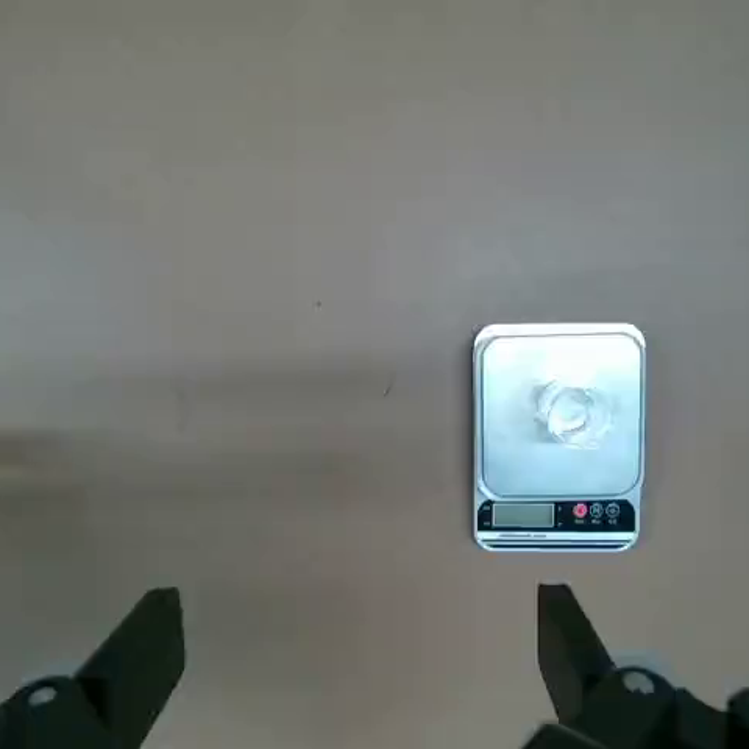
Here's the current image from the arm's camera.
Q1. From the wrist camera view, is the cup at (575,409) on the gripper's left side? (Y/N)
A1. N

Q2. Tell me whether the jaws would still fall short of the cup at (575,409) once pushed 84 centimetres along their axis. (Y/N)
A2. N

